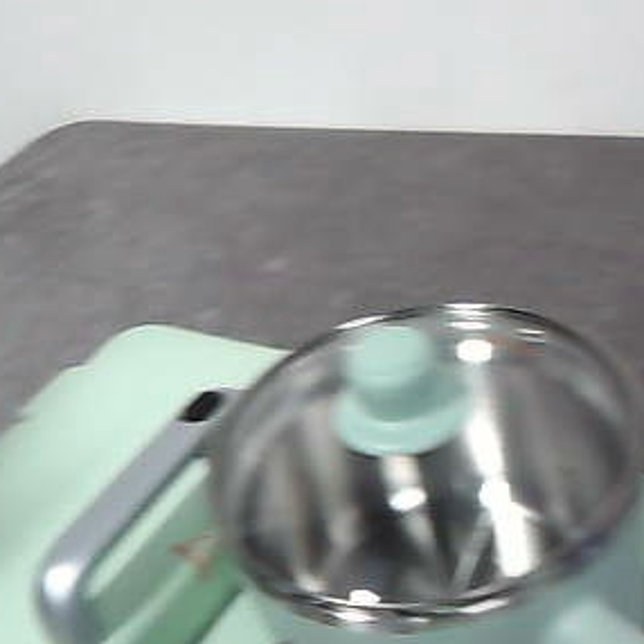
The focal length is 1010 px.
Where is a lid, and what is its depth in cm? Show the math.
Position in the image: (424, 464)
Endpoints: (220, 520), (643, 404)
Size in pixels = √((643 - 220)² + (520 - 404)²) = 439 px
Actual size ≈ 15.2 cm
Distance from the camera = focal length · actual size / size in pixels = 1010 · 15.2 / 439 = 35.0 cm
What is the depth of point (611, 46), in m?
0.721
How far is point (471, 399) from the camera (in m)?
0.351
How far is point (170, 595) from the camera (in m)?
0.433
